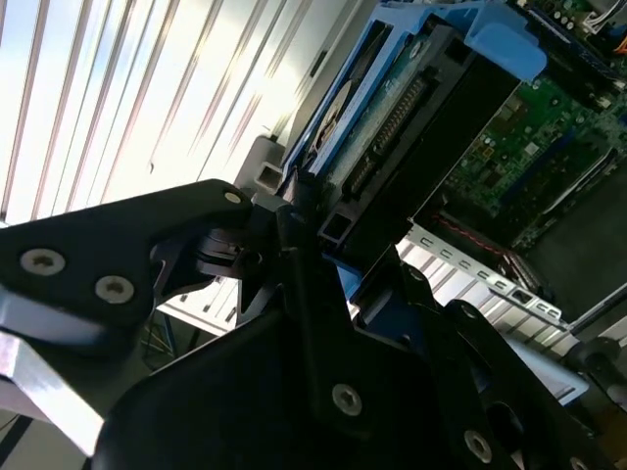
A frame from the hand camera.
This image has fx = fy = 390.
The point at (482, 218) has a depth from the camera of 0.414 m.
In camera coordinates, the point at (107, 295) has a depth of 0.069 m.
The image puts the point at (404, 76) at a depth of 0.116 m.
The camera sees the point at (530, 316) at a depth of 0.610 m.
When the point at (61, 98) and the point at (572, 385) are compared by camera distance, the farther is the point at (572, 385).
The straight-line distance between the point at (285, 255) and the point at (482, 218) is 0.367 m.
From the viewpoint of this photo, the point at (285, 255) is 0.100 m away.
